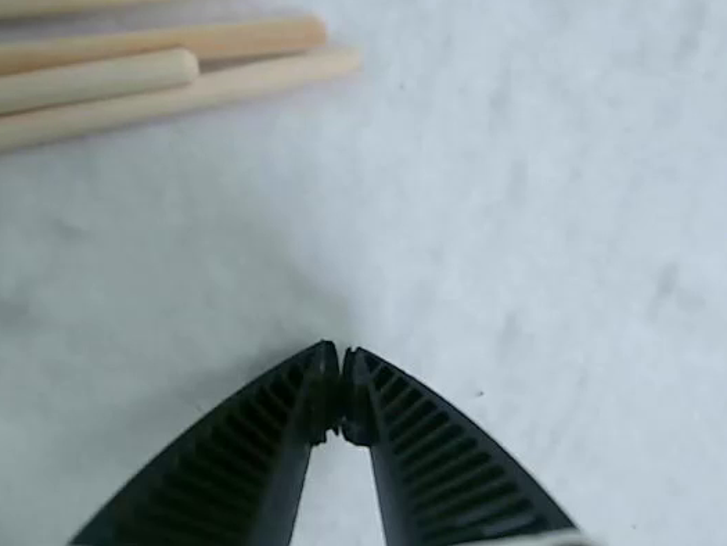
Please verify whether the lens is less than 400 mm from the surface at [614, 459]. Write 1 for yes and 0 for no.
1

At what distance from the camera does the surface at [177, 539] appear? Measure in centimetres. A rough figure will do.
8

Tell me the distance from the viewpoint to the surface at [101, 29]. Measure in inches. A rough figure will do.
5

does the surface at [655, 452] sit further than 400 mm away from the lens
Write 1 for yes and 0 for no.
0

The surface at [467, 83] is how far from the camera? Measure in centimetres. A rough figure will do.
15

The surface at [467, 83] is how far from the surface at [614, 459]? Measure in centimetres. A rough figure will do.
11

